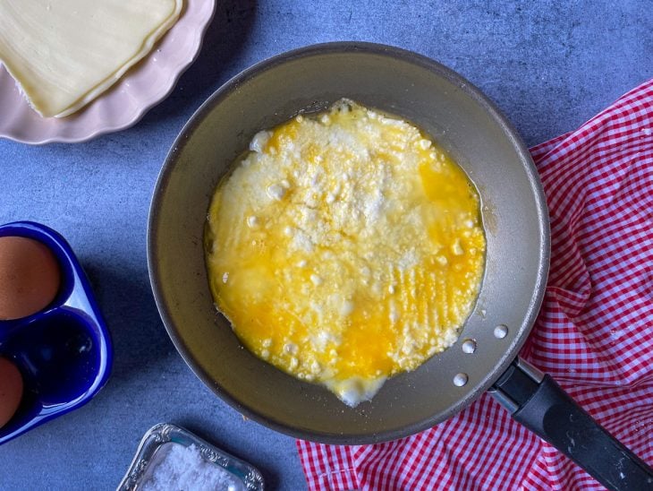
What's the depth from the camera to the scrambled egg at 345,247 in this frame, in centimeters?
Measured from the camera, the scrambled egg at 345,247 is 47.5 cm away.

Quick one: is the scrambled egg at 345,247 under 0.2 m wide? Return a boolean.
True

